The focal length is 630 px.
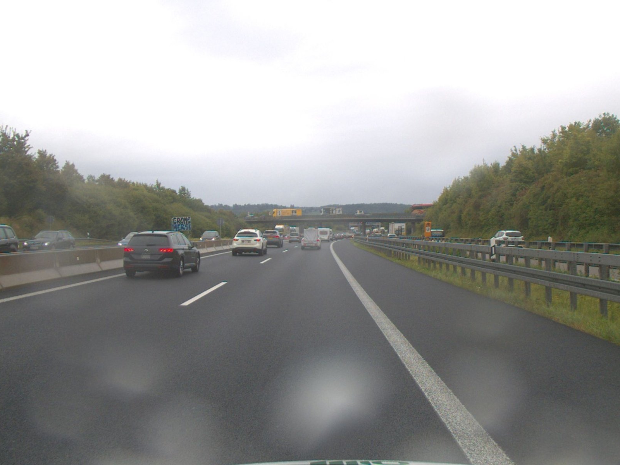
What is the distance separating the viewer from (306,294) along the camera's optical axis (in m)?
15.7

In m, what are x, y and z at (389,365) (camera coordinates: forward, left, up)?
(7.27, -0.93, -1.48)

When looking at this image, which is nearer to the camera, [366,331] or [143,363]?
[143,363]

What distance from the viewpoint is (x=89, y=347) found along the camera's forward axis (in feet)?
27.3

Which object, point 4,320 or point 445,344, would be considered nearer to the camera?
point 445,344

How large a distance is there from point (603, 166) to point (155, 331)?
5128 cm

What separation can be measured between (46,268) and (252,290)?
6.15m

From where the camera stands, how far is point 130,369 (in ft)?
22.4

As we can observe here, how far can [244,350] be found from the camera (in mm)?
8179

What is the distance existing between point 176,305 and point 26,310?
2820mm

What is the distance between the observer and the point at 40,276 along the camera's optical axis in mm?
17443

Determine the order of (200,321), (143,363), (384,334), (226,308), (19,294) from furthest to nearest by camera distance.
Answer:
(19,294) > (226,308) > (200,321) > (384,334) > (143,363)

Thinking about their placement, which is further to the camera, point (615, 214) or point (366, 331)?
point (615, 214)

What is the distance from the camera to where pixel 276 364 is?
7.28 metres

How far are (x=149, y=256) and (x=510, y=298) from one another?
35.5ft

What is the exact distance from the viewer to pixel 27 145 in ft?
215

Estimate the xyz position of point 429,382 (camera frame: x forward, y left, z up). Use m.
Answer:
(6.50, -1.25, -1.49)

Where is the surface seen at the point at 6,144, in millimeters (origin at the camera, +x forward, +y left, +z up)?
(65131, 31161, 8648)

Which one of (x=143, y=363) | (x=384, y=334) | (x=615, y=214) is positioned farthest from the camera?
(x=615, y=214)

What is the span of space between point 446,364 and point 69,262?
15357mm

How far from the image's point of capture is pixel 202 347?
8.43m

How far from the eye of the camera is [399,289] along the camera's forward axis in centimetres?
1692

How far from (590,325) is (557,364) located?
130 inches
